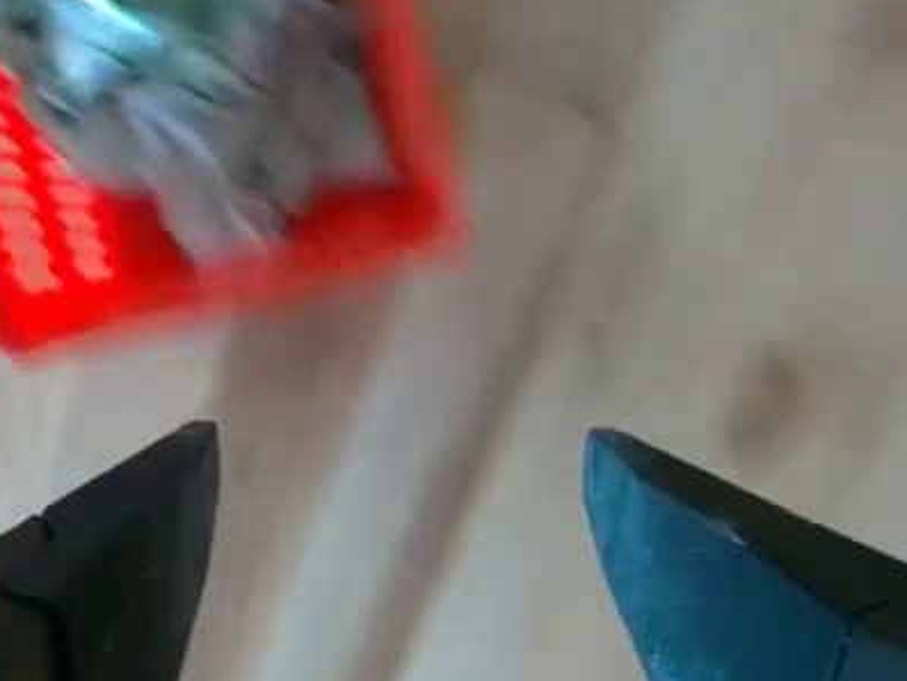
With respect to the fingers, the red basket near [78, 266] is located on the left.
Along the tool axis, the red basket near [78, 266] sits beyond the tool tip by 8 cm.
